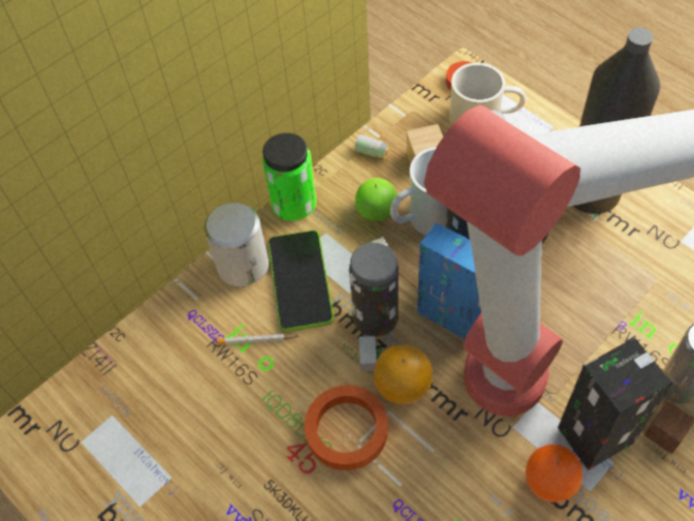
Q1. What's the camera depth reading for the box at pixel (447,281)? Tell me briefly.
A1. Estimated at 1.08 m.

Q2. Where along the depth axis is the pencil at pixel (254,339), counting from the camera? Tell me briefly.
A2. I'd say 1.18 m.

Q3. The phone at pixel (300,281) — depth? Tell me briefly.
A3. The depth is 1.23 m.

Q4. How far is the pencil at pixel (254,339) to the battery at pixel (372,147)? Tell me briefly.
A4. That's roughly 0.36 m.

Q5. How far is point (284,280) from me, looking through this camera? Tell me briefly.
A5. The camera is 1.23 m from point (284,280).

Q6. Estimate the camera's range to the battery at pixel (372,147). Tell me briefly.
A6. 1.33 m from the camera.

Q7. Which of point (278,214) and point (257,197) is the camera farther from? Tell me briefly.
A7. Point (257,197) is more distant.

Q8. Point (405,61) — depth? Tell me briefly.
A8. The camera is 2.54 m from point (405,61).

